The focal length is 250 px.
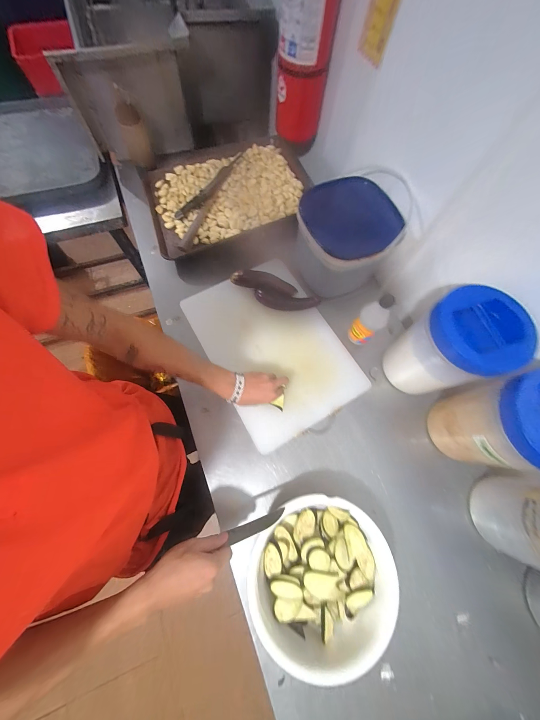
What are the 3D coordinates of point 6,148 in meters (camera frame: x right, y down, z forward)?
(-0.841, -0.673, 0.788)

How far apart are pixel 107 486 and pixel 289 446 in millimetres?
366

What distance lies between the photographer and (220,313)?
640 millimetres

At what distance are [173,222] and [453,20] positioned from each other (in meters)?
0.799

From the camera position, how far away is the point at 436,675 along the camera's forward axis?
463mm

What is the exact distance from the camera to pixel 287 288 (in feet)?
2.077

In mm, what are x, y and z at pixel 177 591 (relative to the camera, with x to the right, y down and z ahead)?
(-127, 317, 339)

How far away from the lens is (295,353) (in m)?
0.615

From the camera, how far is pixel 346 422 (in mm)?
578

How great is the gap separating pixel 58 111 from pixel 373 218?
1.103 m

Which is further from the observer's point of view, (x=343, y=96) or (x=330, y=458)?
(x=343, y=96)

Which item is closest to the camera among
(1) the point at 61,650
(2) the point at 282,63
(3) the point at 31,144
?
(1) the point at 61,650

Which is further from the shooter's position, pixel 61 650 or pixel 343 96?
pixel 343 96

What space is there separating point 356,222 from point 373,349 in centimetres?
33.9

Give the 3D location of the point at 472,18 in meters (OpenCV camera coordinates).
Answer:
(0.467, -0.787, 0.569)

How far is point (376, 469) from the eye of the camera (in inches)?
22.35

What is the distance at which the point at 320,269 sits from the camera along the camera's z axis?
2.187ft

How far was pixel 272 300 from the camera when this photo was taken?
638mm

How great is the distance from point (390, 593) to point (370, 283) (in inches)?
26.90

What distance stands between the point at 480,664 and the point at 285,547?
0.430 m

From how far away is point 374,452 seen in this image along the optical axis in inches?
22.98

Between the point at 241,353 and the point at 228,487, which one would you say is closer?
the point at 228,487

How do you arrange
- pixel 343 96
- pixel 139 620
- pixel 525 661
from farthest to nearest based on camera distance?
pixel 343 96, pixel 525 661, pixel 139 620
